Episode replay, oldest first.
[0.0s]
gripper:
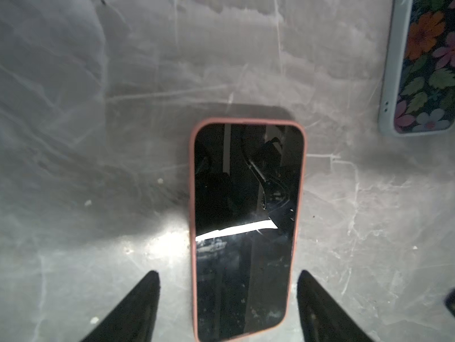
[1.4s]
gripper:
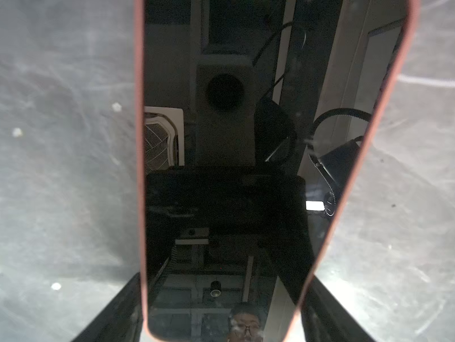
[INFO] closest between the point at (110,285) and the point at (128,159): The point at (128,159)
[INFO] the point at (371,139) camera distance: 66 millimetres
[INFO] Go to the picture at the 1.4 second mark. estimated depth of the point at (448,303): 95 millimetres
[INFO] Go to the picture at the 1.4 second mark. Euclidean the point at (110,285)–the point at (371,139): 122 millimetres
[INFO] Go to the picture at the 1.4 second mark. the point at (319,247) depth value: 81 millimetres
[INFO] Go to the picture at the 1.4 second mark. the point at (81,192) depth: 70 millimetres
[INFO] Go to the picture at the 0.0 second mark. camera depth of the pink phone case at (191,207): 114 millimetres
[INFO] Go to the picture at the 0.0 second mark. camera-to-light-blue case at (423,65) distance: 134 millimetres
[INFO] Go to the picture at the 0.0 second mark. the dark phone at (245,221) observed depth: 127 millimetres
